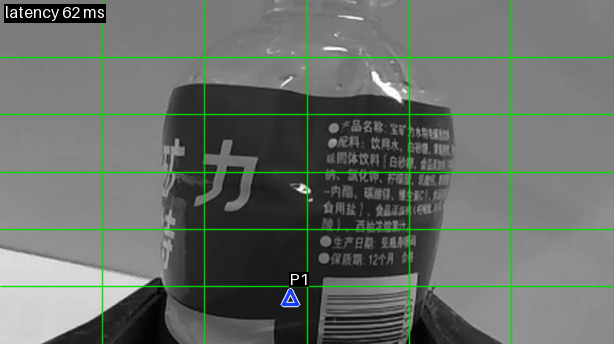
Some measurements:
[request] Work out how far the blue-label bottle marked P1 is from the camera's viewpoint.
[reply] 0.096 meters
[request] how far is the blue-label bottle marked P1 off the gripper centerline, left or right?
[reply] right by 0.003 meters
